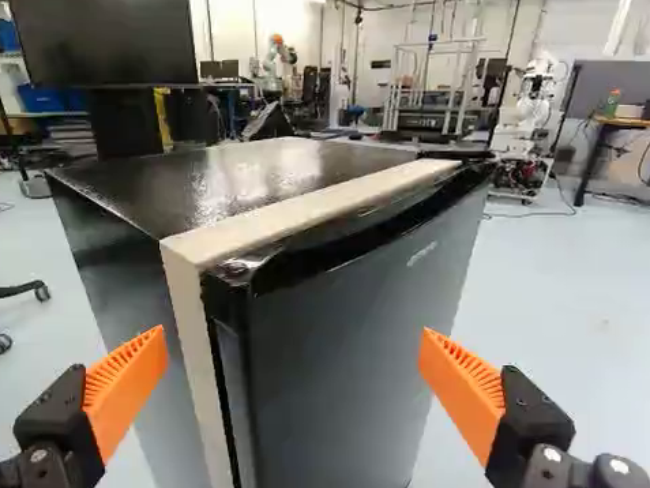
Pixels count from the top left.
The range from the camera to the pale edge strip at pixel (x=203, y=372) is 0.23 m.
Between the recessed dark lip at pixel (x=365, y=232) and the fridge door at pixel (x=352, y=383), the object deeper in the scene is the fridge door.
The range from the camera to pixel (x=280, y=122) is 5.26 m.
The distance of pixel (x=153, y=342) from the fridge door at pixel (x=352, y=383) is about 0.21 m.
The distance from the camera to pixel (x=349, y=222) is 0.26 m.
